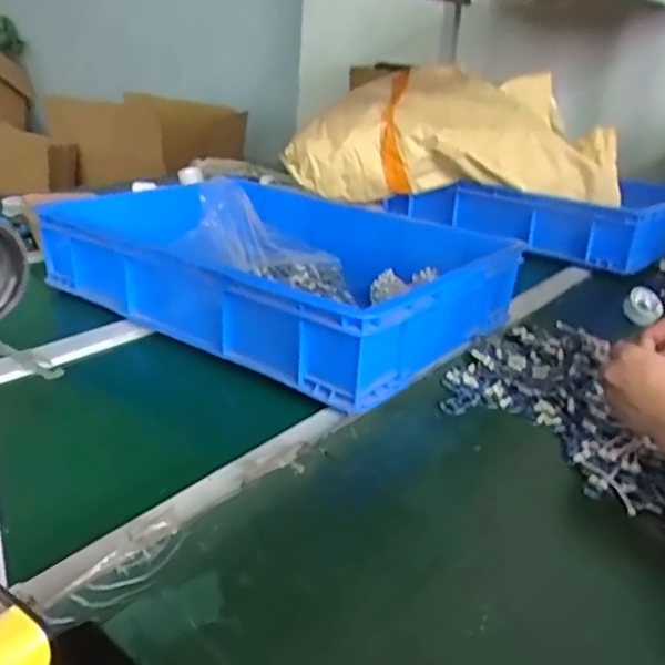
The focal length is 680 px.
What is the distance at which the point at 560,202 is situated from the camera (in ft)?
4.208

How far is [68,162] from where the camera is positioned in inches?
101.32

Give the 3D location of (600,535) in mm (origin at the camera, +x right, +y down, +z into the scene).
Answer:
(237, 180, 600)

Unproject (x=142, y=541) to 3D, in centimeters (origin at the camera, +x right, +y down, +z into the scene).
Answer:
(-14.5, 16.0, 51.8)

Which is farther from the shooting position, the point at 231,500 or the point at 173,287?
the point at 173,287

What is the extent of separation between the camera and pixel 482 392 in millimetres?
789

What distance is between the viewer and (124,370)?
944 millimetres

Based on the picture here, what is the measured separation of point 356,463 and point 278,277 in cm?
39.0

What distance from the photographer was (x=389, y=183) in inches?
53.63

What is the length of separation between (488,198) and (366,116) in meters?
0.305

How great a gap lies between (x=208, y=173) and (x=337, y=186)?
0.480m

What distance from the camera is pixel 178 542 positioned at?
20.22 inches

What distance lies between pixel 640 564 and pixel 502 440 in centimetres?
18.7

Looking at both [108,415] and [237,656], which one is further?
[108,415]

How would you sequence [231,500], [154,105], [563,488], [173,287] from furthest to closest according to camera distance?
[154,105], [173,287], [563,488], [231,500]

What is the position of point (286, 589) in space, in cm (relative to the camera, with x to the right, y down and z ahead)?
(-3.4, 18.9, 49.9)

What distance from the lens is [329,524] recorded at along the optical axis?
0.544 meters

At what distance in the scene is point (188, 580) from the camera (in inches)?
19.45

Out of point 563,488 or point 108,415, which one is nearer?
point 563,488

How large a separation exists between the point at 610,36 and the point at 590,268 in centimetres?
71.3

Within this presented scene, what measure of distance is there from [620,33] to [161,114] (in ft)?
4.875

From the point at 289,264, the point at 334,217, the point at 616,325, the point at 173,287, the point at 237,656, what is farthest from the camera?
the point at 616,325

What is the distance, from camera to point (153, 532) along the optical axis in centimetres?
51.9
